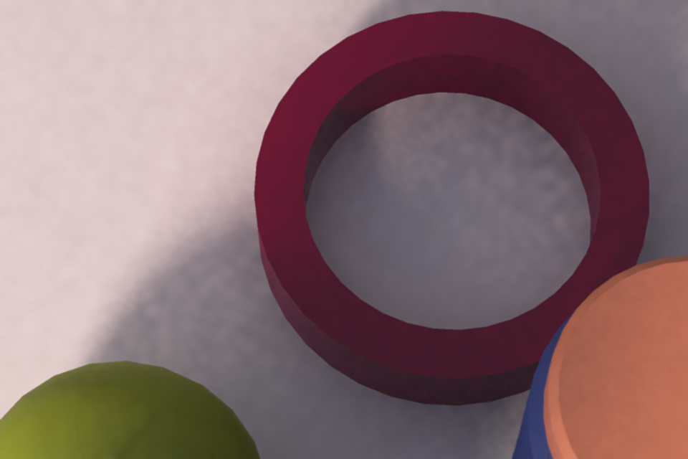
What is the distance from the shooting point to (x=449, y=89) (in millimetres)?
589

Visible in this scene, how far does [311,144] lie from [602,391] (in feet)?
0.473

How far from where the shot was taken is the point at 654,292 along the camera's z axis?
44.8 centimetres

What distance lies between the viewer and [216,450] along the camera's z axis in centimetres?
49.6

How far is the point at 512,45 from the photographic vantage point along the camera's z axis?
1.868 ft

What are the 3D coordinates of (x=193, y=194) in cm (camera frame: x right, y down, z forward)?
(-4.0, -0.9, 58.0)

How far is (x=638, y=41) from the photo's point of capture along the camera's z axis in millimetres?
596

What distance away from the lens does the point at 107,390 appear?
498 millimetres

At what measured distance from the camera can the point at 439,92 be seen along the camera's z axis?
59.1cm

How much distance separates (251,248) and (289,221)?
26 millimetres

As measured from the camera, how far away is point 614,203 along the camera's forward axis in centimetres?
55.3

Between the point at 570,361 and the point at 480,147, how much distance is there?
0.151 meters

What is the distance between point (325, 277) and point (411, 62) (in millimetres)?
65

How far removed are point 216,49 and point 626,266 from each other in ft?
0.429

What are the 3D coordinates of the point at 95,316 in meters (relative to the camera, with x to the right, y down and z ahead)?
(-0.065, 0.023, 0.568)

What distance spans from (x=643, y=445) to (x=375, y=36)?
172 mm

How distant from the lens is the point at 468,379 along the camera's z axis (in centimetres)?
53.8

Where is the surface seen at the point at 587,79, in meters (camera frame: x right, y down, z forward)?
(0.063, -0.039, 0.566)
